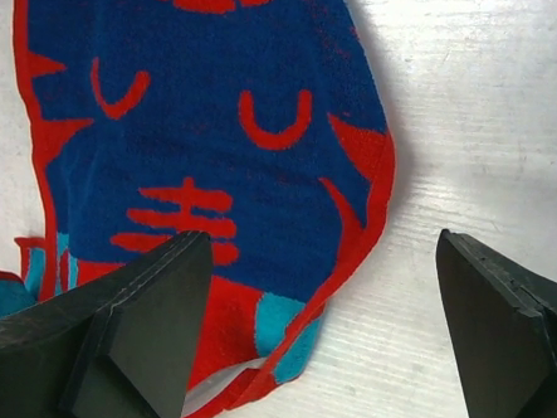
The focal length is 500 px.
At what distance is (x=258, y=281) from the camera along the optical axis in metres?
0.27

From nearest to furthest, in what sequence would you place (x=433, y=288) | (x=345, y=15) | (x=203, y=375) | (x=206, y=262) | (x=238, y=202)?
(x=206, y=262) → (x=345, y=15) → (x=433, y=288) → (x=238, y=202) → (x=203, y=375)

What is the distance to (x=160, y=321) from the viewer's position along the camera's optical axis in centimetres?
11.0

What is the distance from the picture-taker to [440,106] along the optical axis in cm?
20.6

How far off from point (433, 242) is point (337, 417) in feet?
0.39

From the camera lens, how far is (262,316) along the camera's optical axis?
0.28 m

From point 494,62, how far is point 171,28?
0.512 ft

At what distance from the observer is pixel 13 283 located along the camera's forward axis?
13.28 inches

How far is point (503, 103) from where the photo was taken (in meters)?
0.19

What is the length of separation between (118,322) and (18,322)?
0.01m

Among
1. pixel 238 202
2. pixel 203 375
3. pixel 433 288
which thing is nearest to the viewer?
pixel 433 288

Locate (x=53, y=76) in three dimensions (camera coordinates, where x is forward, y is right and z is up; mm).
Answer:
(297, -132, 78)

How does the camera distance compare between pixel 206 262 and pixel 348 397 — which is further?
pixel 348 397

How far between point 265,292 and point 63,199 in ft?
0.47

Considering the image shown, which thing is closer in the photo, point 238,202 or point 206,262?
point 206,262

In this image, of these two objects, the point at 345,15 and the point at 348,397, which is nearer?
the point at 345,15

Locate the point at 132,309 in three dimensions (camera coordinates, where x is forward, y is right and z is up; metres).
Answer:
(0.095, -0.026, -0.018)

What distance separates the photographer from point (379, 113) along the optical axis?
0.21 m

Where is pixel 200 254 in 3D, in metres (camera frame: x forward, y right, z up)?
(0.143, -0.022, -0.013)

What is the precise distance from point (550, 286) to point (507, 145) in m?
0.12

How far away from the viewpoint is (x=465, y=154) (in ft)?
0.68

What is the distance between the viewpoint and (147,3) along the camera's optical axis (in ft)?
0.83

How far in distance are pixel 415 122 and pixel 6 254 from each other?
1.012 ft
